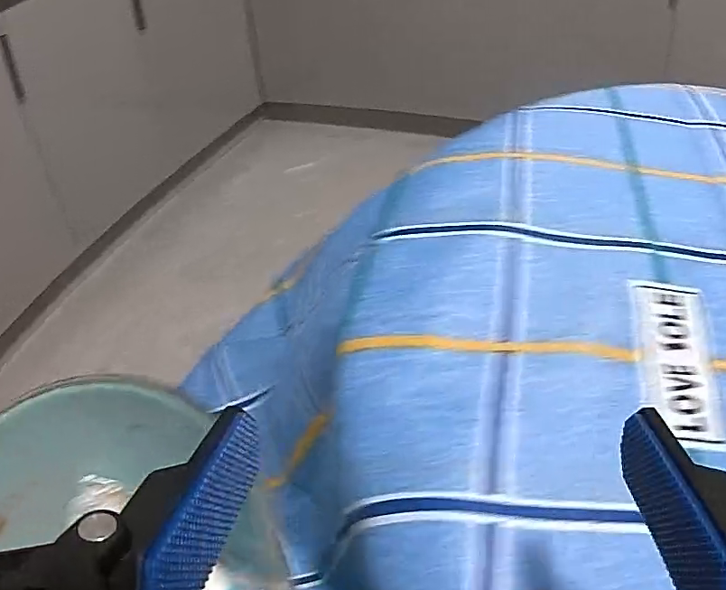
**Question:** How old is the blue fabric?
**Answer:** Can't tell from the photo.

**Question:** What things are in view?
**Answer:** Blue striped fabric, greenish round container, gripper fingers, pale cabinets, floor.

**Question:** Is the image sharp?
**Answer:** No, it looks somewhat soft and blurry.

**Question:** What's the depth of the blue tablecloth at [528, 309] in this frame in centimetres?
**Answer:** 24.7

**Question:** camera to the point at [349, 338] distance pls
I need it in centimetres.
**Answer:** 25.6

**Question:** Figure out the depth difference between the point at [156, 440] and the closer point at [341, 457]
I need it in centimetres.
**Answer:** 6.6

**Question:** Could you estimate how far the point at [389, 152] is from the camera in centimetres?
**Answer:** 159.5

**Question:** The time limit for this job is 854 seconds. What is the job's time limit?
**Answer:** 854 seconds

